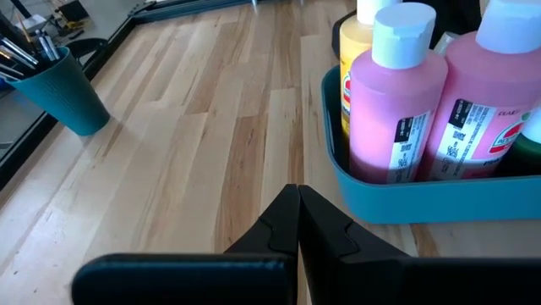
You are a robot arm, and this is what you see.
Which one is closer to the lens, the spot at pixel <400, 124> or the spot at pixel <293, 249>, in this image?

The spot at pixel <293, 249>.

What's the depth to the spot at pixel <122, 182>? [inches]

12.9 in.

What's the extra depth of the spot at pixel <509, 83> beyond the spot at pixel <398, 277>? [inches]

3.7 in.

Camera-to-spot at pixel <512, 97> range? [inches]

5.3 in.

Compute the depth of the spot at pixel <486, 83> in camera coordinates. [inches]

5.3 in.

